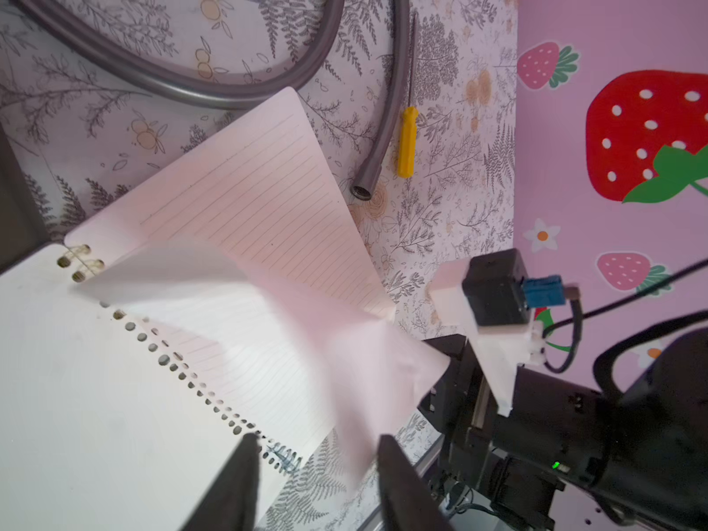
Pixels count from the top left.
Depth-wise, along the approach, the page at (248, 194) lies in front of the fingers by 16.4 centimeters.
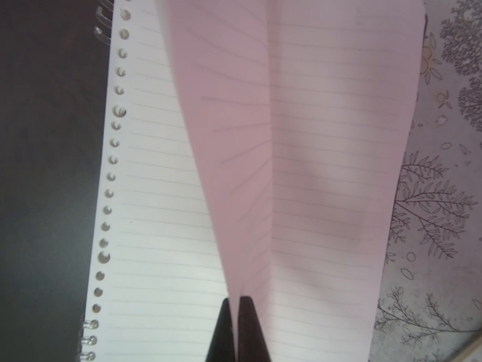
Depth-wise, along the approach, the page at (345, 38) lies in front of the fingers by 8.6 centimeters.
